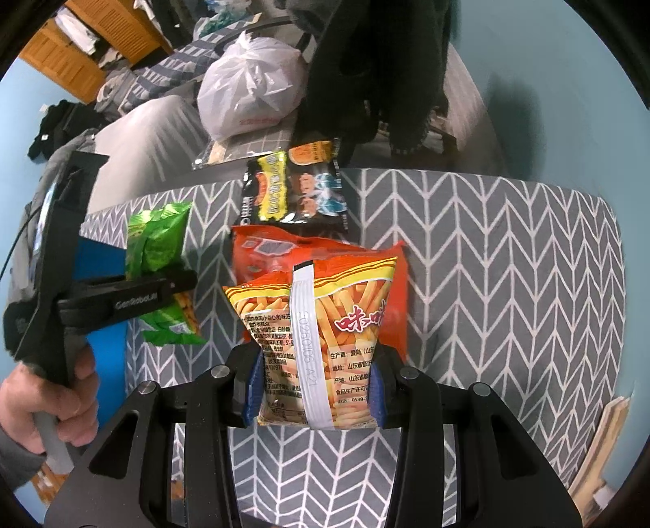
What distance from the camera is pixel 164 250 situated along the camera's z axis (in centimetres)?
18.1

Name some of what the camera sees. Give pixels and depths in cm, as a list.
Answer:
- red packet (276, 256): 19.1 cm
- table (508, 252): 16.5 cm
- black packet (292, 191): 19.7 cm

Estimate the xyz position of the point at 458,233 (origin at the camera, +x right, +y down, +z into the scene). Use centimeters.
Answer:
(11.8, -2.4, 18.1)

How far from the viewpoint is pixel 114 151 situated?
0.808 m

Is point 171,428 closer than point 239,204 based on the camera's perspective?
Yes

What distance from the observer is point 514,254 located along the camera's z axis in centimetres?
16.3

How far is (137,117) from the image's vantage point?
2.671 feet

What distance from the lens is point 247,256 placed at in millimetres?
195

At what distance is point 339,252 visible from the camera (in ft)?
0.584

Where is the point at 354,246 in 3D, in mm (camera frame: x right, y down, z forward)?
(29, -12, 179)

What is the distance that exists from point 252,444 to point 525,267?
299mm

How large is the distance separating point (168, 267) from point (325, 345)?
0.162 meters

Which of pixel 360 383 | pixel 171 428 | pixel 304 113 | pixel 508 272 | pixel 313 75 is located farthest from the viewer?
pixel 304 113

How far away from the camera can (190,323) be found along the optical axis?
18.8 cm

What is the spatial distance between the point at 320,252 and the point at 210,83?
19.05 inches

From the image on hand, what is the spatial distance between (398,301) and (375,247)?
1.97 inches

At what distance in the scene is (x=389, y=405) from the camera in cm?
6.6

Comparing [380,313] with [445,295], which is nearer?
[380,313]
